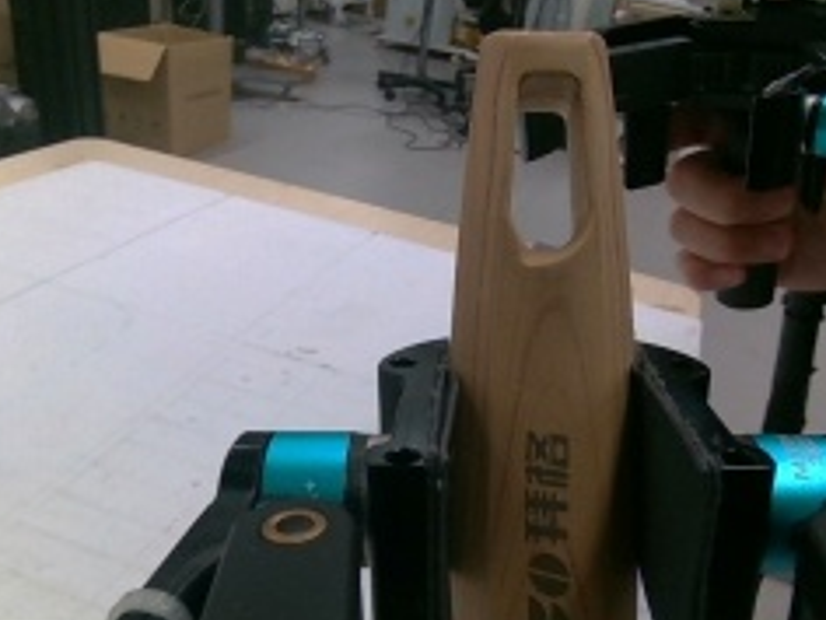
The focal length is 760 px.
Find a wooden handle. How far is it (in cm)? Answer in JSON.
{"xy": [537, 387], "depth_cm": 8.0}
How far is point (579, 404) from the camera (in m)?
0.080
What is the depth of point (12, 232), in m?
0.485
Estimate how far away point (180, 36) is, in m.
2.538
